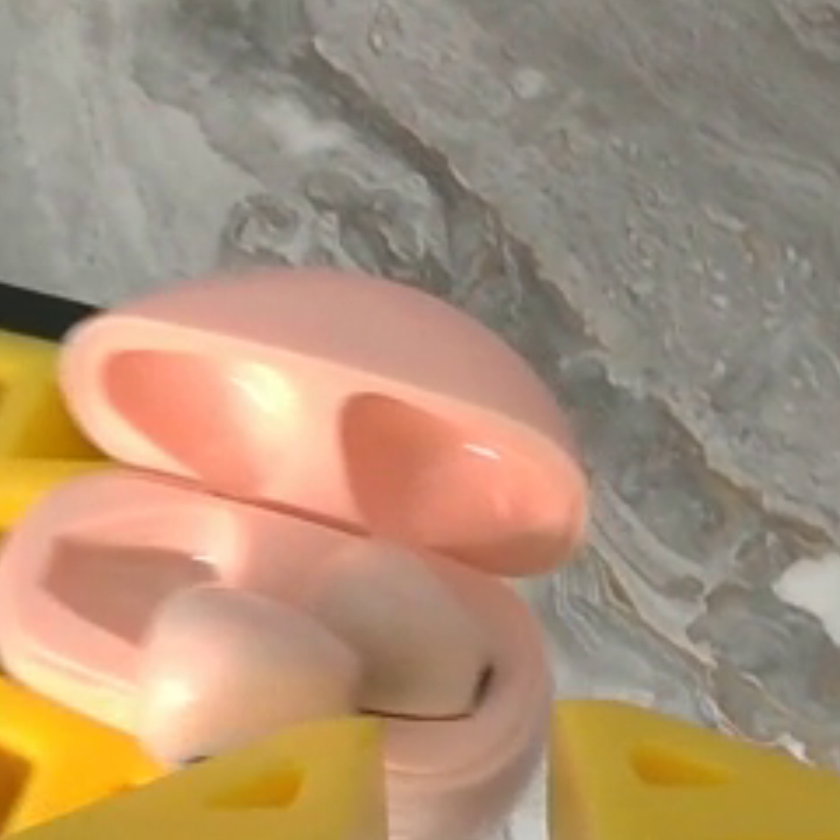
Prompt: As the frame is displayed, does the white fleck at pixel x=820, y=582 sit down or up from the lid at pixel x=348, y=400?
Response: down

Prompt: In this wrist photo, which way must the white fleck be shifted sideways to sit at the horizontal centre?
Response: left

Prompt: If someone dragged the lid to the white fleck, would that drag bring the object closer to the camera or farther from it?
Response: farther

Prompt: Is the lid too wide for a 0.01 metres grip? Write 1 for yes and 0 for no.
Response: 1

